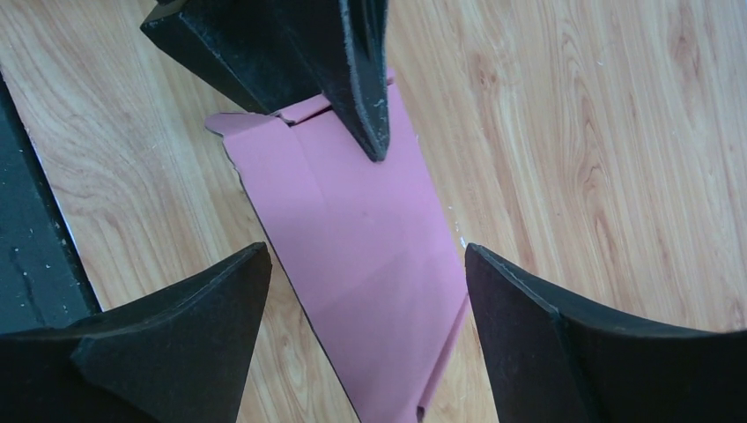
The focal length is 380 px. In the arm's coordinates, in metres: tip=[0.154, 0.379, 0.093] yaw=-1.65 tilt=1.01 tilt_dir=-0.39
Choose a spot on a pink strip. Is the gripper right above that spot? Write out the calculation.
Pink strip: at (349, 211)
Where the gripper would land: (354, 255)
Error right in the image ≈ -0.008 m
Error up in the image ≈ 0.016 m
Image right, in the arm's axes = (cos(yaw), sin(yaw)) = (cos(-1.65), sin(-1.65)) = (-0.079, -0.997)
Image up, in the arm's axes = (-sin(yaw), cos(yaw)) = (0.997, -0.079)
Move = error right × image right + error up × image up = -0.008 × (-0.079, -0.997) + 0.016 × (0.997, -0.079) = (0.017, 0.007) m
Target = tip + move = (0.154, 0.379) + (0.017, 0.007) = (0.171, 0.386) m
Length of the move = √(0.017² + 0.007²) = 0.018 m
Lined up (within 0.02 m)? 0.018 < 0.02, so yes
